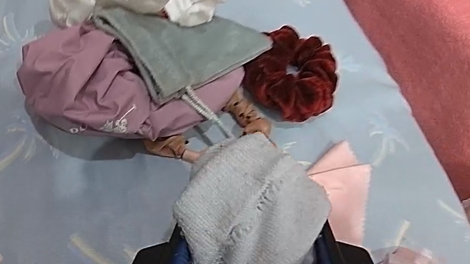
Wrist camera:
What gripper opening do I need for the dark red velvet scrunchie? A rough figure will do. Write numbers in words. Six centimetres
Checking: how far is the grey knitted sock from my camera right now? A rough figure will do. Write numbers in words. Ten centimetres
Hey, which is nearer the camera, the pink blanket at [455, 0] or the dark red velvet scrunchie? The dark red velvet scrunchie
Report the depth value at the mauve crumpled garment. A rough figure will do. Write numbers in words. Seventeen centimetres
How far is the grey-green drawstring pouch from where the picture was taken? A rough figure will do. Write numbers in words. Twenty-one centimetres
